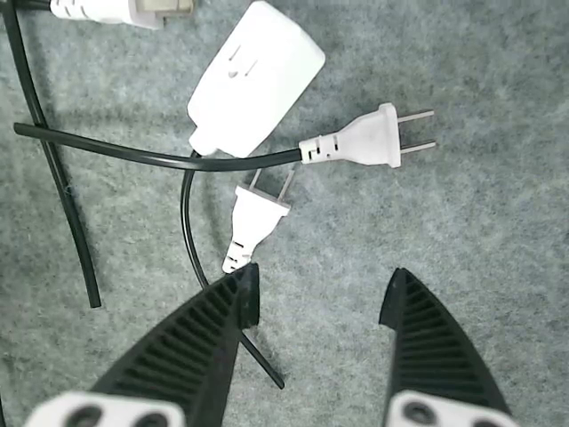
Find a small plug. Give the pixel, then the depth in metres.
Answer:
[255, 216], 0.168 metres

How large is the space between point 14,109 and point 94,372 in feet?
0.437

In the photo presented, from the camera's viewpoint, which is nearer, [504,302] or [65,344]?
[504,302]

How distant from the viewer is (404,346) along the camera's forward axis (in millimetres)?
94

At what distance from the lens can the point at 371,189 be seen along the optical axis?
0.174 m

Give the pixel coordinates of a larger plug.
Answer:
(360, 142)

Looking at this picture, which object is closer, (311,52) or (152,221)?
(311,52)

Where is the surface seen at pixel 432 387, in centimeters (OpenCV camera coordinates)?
(2.9, 3.6, 8.2)

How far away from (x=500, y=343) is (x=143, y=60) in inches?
8.02

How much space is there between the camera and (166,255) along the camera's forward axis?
189 millimetres

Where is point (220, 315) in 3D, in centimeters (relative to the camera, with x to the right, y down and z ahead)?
(-1.9, 2.6, 10.4)

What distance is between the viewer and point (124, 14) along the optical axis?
141 mm

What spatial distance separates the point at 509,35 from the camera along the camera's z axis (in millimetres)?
155

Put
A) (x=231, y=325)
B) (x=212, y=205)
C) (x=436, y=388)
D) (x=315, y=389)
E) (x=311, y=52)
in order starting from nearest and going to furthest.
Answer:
(x=436, y=388) → (x=231, y=325) → (x=311, y=52) → (x=212, y=205) → (x=315, y=389)

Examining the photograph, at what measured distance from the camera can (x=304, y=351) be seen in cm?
19.8

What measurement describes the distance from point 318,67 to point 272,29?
0.067ft

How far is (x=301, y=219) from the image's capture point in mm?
180

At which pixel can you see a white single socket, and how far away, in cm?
(256, 76), 13.7 cm

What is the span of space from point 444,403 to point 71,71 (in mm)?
180

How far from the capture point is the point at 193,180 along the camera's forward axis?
17.8cm
